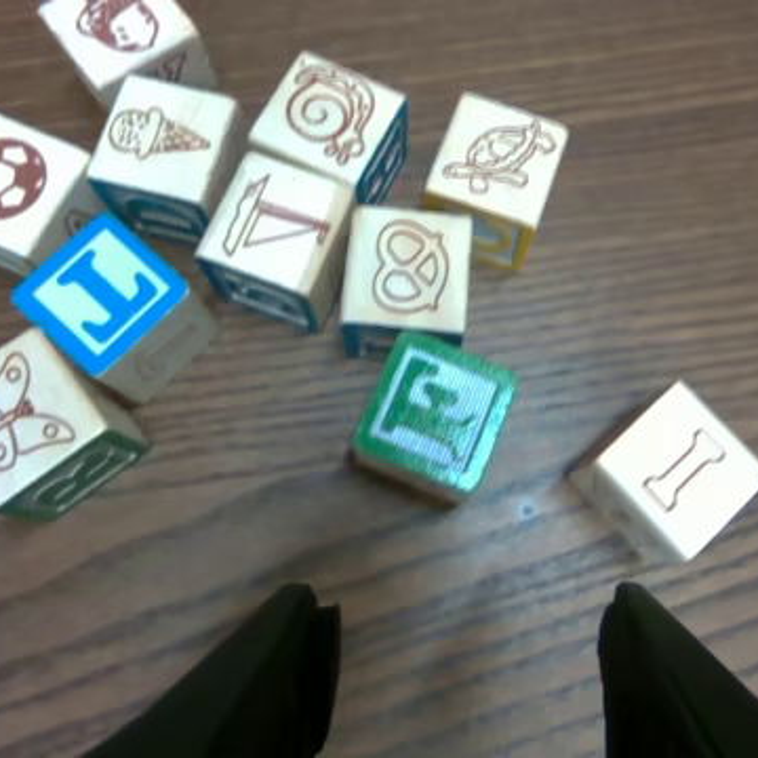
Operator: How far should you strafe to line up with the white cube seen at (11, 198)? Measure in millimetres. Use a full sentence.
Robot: The left/right gap between the gripper fingers and the white cube seen at (11, 198) measures 103 mm left.
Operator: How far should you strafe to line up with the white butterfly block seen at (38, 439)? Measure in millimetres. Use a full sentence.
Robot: The left/right gap between the gripper fingers and the white butterfly block seen at (38, 439) measures 88 mm left.
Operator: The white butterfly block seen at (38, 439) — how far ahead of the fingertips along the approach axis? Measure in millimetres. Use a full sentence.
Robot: The remaining forward travel before the fingers are even with the white butterfly block seen at (38, 439) is 56 mm.
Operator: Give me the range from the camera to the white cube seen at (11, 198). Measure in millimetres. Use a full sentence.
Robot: Relative to the camera, the white cube seen at (11, 198) sits at a depth of 161 mm.
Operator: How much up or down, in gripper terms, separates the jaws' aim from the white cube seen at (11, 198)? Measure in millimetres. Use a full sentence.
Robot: The TCP, moving up or down in the tool frame to center on the white cube seen at (11, 198), needs to go 40 mm up.
